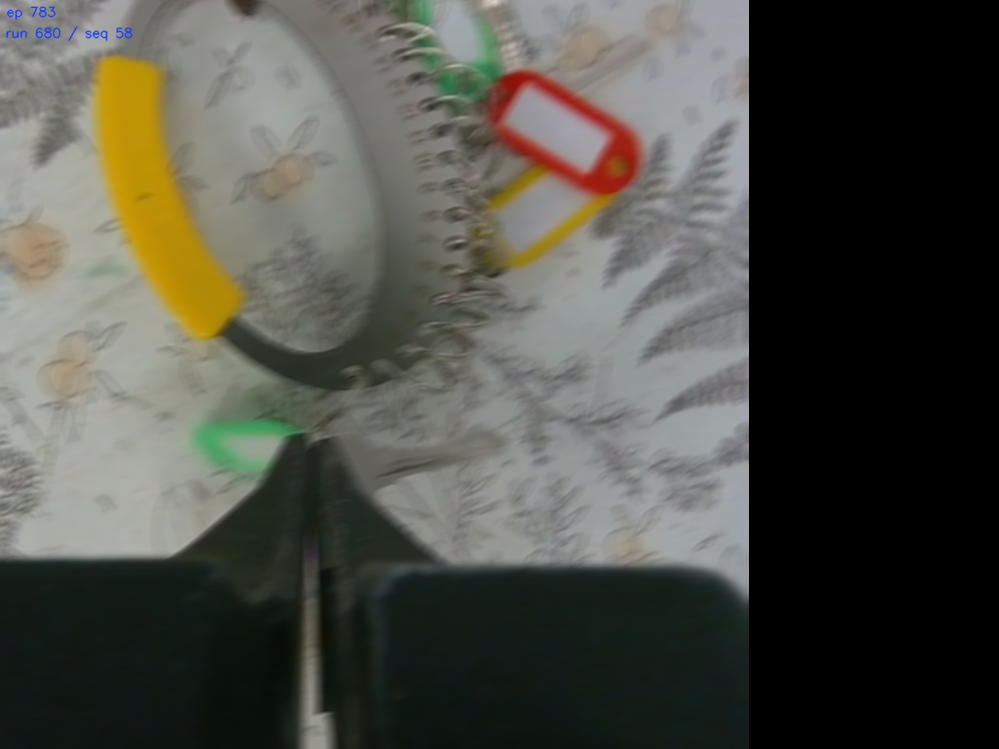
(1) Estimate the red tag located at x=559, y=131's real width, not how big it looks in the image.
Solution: 2.2 cm
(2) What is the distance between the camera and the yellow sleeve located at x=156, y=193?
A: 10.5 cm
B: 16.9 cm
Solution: B
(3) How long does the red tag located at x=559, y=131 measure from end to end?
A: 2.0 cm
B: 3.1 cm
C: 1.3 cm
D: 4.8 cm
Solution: D
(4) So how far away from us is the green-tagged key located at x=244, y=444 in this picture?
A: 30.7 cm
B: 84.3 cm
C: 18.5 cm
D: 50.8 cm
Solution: C
